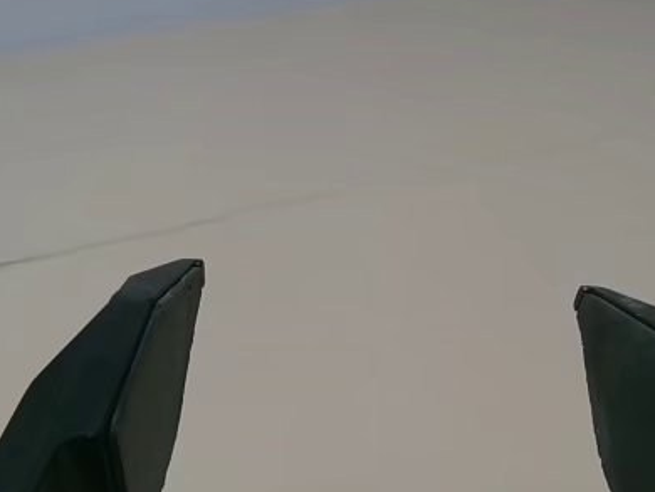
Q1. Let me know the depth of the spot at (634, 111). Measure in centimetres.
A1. About 47.3 cm.

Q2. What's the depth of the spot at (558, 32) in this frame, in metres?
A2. About 0.645 m.

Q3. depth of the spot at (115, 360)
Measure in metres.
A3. About 0.088 m.

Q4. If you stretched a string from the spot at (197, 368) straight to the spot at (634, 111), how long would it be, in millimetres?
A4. About 358 mm.

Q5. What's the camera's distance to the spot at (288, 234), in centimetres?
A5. About 40.8 cm.

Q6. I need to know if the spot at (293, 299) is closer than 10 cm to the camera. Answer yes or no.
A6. No.

